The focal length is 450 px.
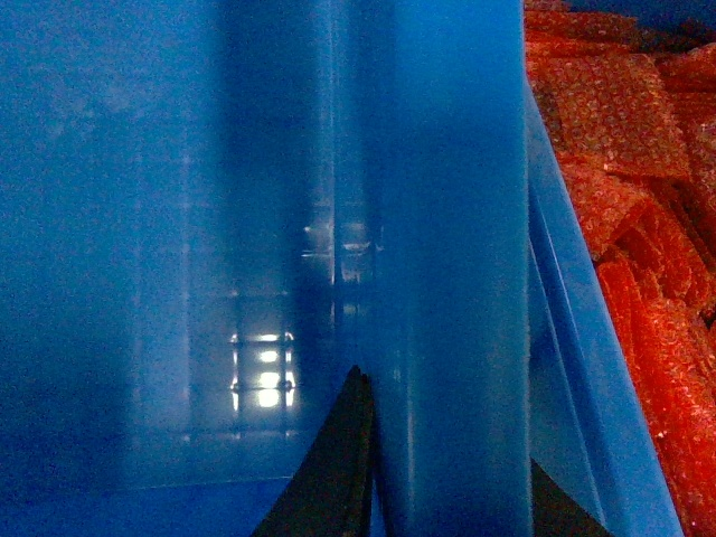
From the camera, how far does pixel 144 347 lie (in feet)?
0.695

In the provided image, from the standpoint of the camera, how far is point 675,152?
32.3 centimetres

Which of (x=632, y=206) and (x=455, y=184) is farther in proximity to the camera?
(x=632, y=206)

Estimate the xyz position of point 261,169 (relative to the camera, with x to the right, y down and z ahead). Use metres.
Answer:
(-0.052, -0.055, 0.227)

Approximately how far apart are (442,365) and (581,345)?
110 millimetres

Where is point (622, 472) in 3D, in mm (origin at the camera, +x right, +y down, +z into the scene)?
(76, 58, 132)

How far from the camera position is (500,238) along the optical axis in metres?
0.062

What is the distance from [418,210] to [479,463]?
0.036 meters

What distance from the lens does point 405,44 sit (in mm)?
64

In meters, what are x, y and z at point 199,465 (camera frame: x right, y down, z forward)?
(-0.077, 0.088, 0.208)

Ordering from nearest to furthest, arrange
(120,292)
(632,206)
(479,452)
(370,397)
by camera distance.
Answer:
(479,452) → (370,397) → (120,292) → (632,206)

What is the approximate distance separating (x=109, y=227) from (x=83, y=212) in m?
0.014

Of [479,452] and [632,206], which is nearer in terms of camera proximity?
[479,452]

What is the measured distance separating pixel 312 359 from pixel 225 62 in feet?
0.516

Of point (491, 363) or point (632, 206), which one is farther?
point (632, 206)

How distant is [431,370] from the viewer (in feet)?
0.205

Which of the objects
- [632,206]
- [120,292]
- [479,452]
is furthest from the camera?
[632,206]

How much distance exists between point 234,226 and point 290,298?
4.5 cm

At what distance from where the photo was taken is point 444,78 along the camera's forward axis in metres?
0.063

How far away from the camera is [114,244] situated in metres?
0.216

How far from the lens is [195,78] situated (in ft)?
0.745

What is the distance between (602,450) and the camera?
5.39 inches
